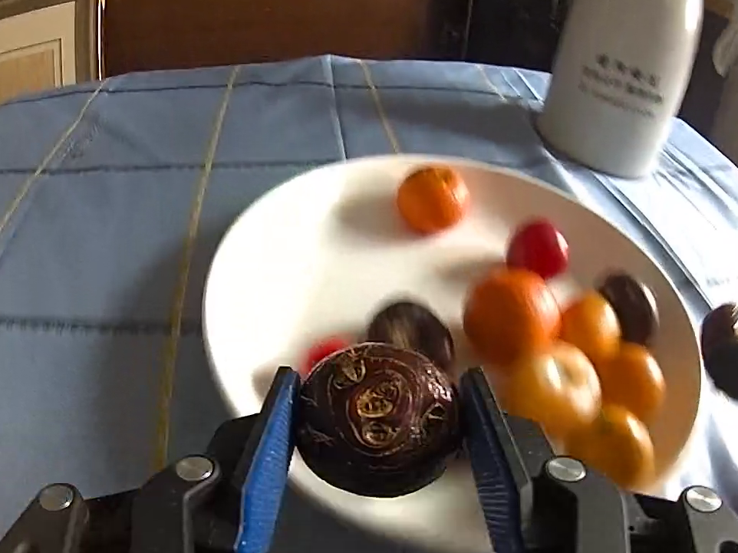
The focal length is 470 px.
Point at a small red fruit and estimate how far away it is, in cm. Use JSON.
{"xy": [540, 248], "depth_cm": 25.5}
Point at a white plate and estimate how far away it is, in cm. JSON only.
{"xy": [306, 266], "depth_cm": 26.1}
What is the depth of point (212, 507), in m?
0.07
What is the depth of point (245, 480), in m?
0.07
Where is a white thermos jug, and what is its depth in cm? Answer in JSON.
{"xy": [630, 37], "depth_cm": 34.7}
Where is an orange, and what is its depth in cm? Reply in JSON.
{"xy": [510, 314], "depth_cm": 20.2}
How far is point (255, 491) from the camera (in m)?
0.07
